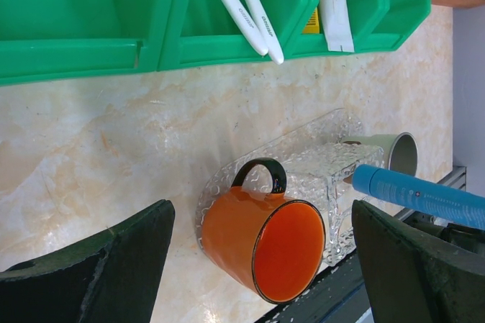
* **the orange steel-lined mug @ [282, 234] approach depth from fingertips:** 6.1 cm.
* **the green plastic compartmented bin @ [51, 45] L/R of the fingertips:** Left.
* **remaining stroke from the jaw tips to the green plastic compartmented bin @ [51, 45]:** 8.2 cm.
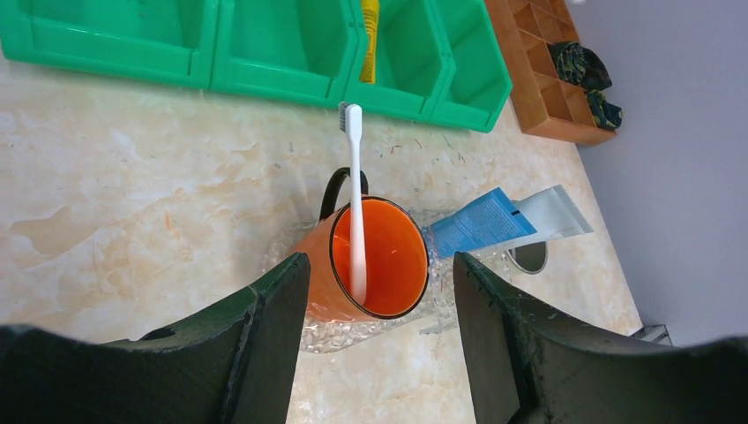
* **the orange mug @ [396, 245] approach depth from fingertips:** 10.0 cm.
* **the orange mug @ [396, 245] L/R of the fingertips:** Right.
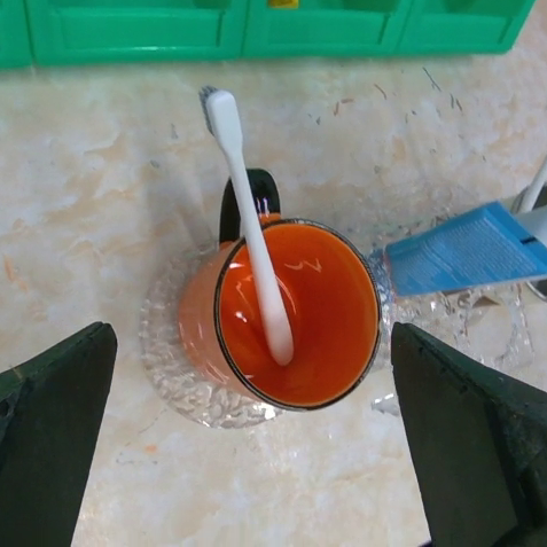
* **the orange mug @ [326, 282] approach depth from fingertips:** 8.7 cm.
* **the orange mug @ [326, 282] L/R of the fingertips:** Right.
